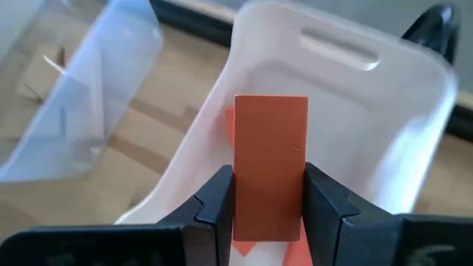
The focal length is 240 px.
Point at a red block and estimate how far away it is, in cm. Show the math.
Location: (270, 166)
Opposite edges: (269, 240), (271, 95)
Apparent size = sqrt((271 - 269)**2 + (240 - 95)**2) = 145 px
True size ~ 5.5 cm
Depth = focal length * true size / apparent size = 240 * 5.5 / 145 = 9.1 cm
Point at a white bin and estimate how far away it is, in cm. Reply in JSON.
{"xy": [414, 111], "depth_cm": 15.5}
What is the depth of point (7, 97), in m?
0.26
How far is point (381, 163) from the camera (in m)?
0.17
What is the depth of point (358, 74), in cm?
18.3
